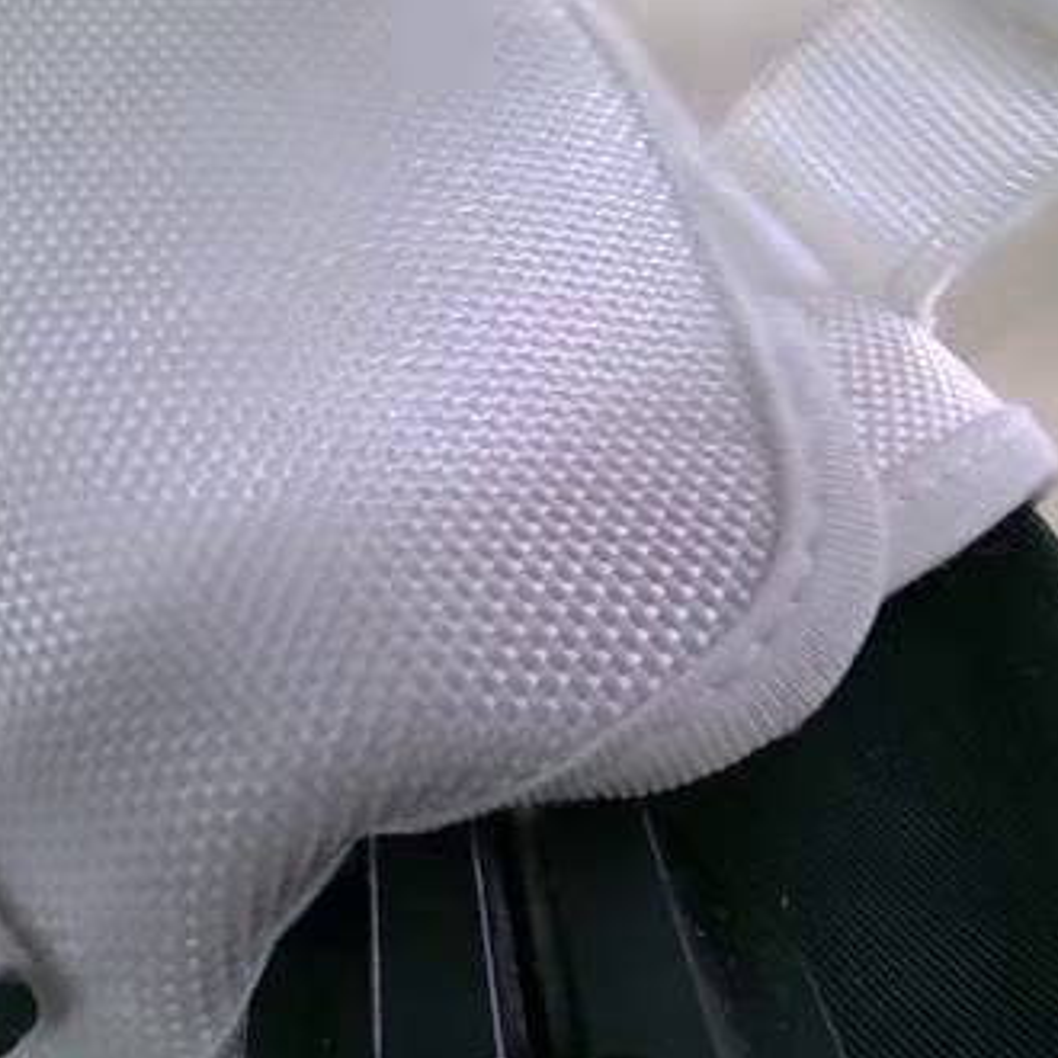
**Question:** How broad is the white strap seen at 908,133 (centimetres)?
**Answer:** About 2.3cm

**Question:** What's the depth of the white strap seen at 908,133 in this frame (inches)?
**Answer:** About 3.7in

